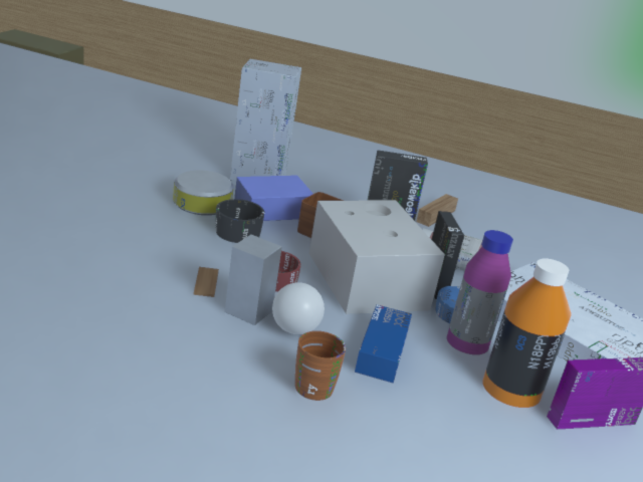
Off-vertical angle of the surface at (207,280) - 90 deg
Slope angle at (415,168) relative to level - 90 deg
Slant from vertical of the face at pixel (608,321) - 90 deg
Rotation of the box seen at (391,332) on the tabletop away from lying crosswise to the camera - 76 deg
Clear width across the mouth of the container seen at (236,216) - 59 millimetres
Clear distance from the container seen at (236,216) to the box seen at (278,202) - 7 millimetres
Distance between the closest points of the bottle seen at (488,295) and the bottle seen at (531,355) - 30 millimetres
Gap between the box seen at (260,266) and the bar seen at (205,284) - 27 millimetres
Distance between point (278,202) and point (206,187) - 103 millimetres
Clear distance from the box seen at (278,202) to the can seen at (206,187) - 9 millimetres
